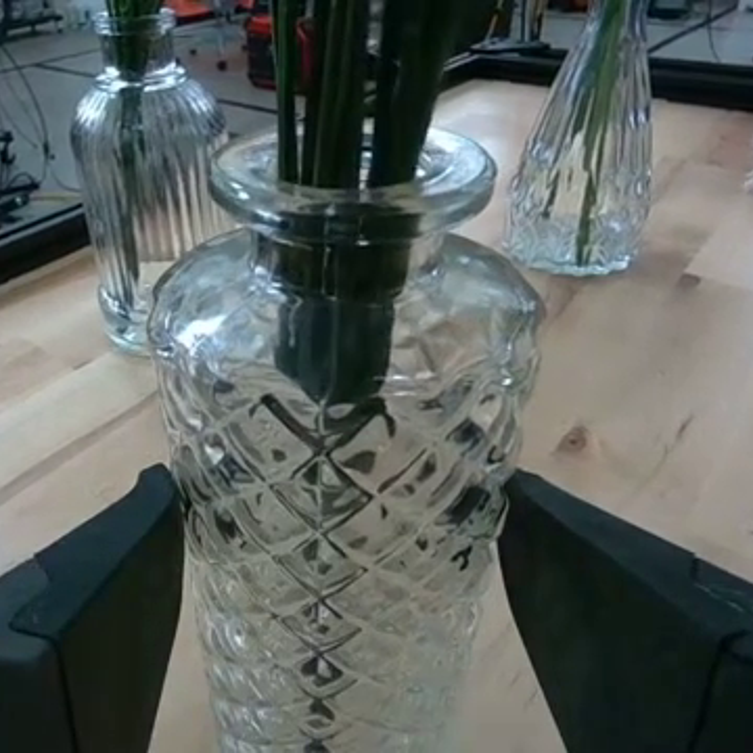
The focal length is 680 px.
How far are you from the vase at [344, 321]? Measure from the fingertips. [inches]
1.5in
